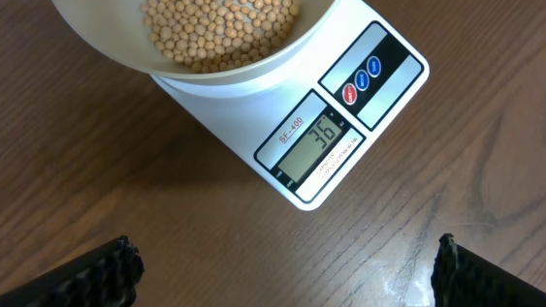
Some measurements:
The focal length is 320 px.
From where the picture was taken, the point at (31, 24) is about 10.8 inches away.
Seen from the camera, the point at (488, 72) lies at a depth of 9.9 inches.
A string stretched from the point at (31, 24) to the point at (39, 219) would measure 6.4 inches.
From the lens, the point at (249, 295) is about 9.6 inches away.
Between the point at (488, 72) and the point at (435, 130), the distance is 2.7 inches.
